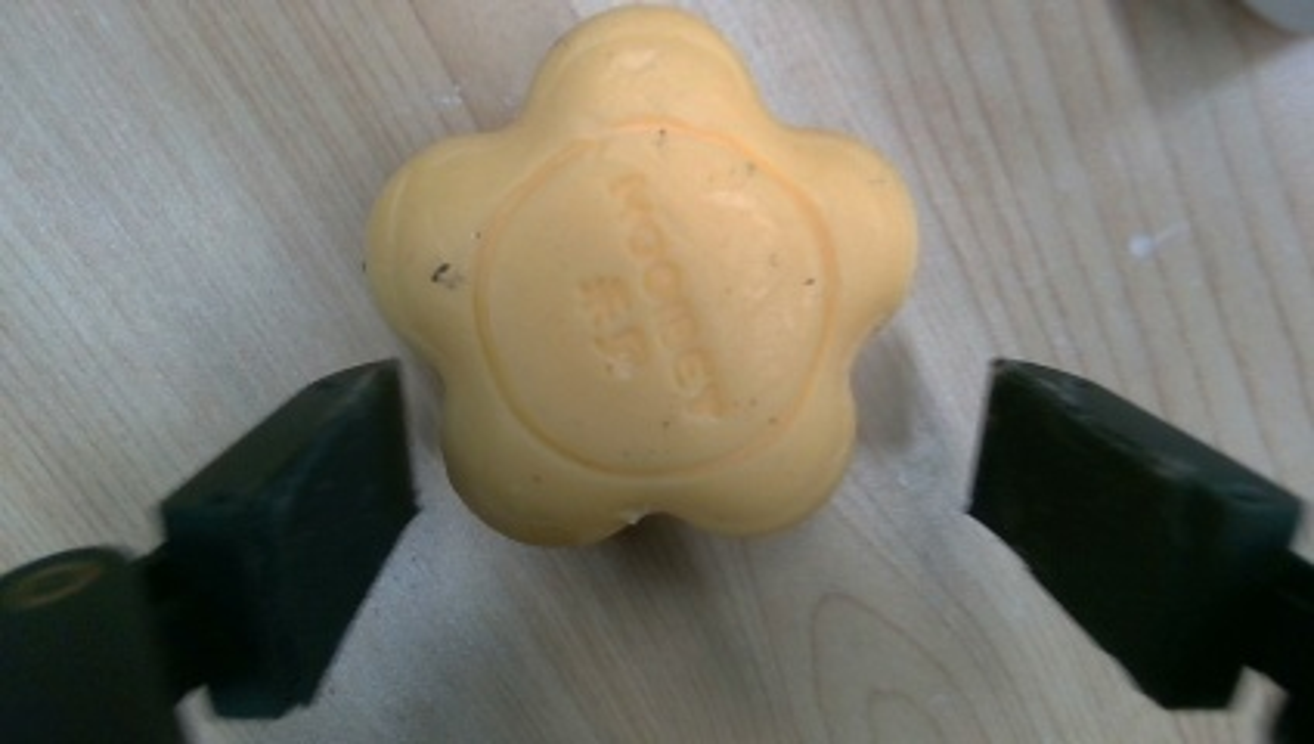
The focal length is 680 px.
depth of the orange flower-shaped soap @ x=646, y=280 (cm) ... 6.3
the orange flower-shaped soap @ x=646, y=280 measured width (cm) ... 5.5
